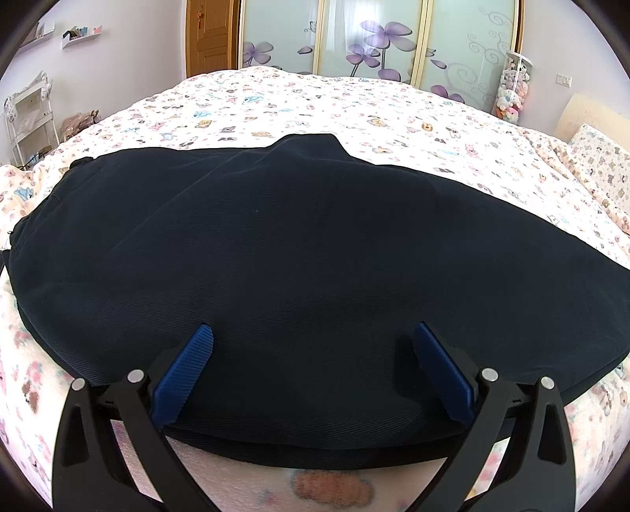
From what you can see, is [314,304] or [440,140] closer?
[314,304]

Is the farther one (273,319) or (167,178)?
(167,178)

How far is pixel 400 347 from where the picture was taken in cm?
10.0

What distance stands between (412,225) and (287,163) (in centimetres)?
9.1

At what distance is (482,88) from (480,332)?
7.761ft

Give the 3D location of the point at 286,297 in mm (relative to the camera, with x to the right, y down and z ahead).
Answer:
(-13, 19, 112)

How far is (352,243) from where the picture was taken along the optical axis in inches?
5.07

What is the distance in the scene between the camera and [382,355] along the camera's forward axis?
0.098 metres

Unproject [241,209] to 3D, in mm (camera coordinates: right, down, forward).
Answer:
(-44, -28, 136)

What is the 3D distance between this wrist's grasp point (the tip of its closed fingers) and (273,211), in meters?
0.066

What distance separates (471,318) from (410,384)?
0.173ft

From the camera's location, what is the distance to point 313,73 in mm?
1621

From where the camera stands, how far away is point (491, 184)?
0.268m

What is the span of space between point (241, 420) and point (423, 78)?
89.37 inches

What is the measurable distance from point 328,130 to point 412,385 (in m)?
0.349

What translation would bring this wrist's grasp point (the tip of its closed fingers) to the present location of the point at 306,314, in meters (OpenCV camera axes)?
(-0.003, -0.009, -0.023)

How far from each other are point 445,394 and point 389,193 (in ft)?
0.382

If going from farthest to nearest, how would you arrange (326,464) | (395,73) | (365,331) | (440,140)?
1. (395,73)
2. (440,140)
3. (365,331)
4. (326,464)

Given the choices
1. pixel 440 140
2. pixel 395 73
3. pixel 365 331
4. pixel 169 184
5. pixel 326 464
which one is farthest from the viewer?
pixel 395 73

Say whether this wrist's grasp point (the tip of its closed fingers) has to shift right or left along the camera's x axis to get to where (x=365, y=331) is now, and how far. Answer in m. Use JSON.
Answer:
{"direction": "right", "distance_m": 0.024}

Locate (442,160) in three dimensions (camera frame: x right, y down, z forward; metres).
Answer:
(0.187, -0.142, 0.296)

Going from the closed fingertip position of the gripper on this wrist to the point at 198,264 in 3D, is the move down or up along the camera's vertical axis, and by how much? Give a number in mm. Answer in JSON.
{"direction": "up", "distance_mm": 31}

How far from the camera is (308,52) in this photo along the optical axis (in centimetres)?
150.1

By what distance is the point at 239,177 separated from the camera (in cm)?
14.9

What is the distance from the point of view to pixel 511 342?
0.323 ft

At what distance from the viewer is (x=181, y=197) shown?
143 millimetres

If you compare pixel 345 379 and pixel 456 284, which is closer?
pixel 345 379
